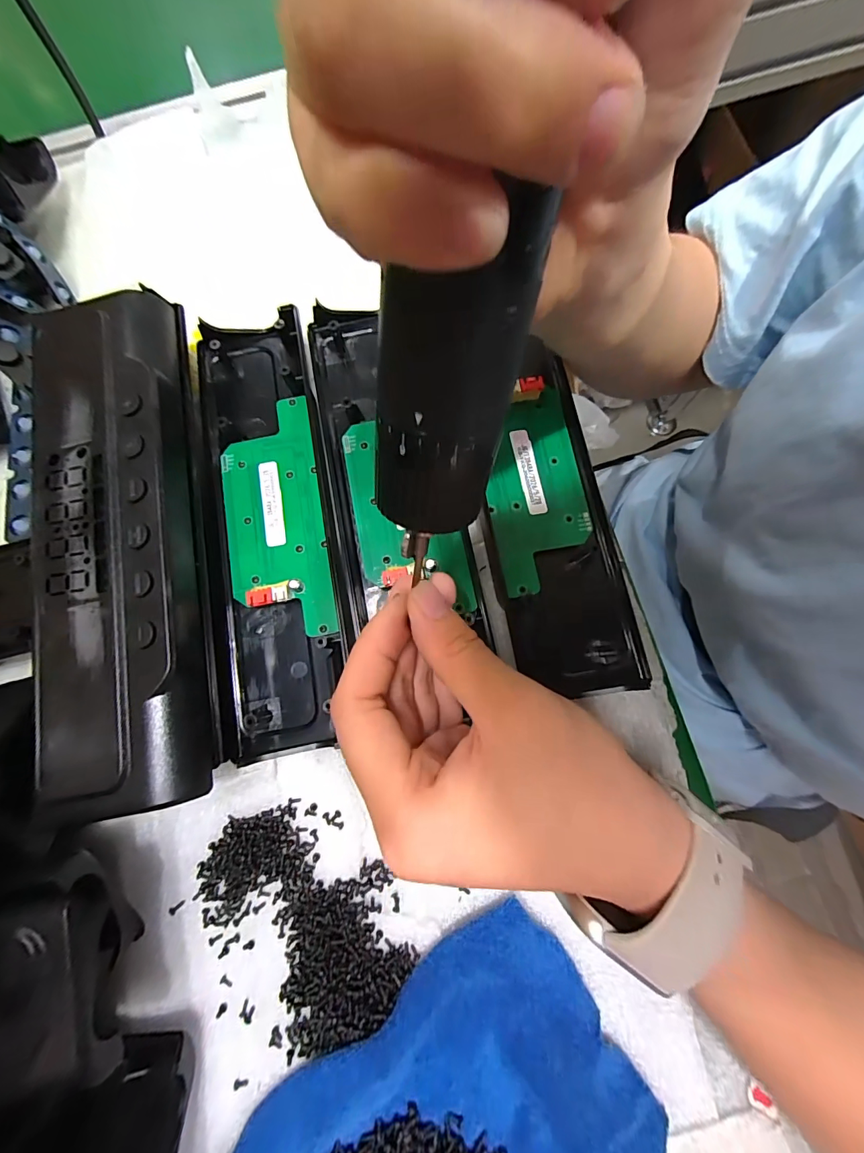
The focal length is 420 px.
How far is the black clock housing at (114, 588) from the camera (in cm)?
20.9
